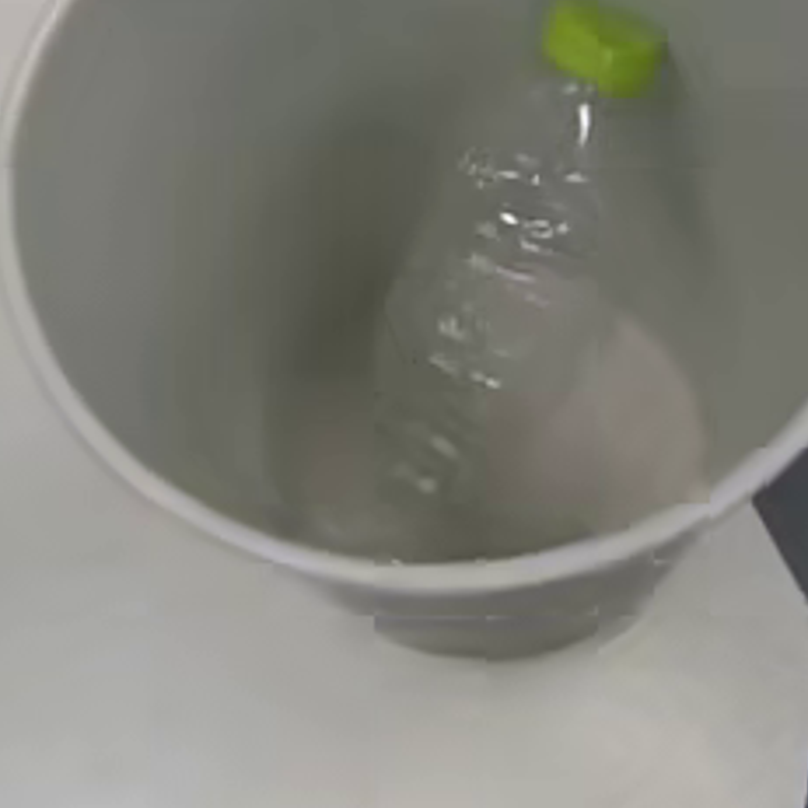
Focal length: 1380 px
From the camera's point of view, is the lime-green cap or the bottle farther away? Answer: bottle
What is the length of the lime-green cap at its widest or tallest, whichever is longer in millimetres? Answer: 34
